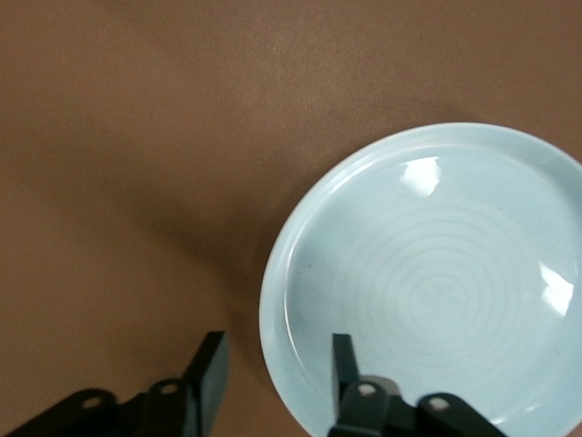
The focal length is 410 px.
What's the along-axis gap between the gripper tips and the plate @ x=453, y=283? Round it. Say it as you would aloud.
Five centimetres
Looking at the image, how far left or right of the fingertips is the plate @ x=453, y=283? Round it. Say it as you would aloud.
Right: nine centimetres
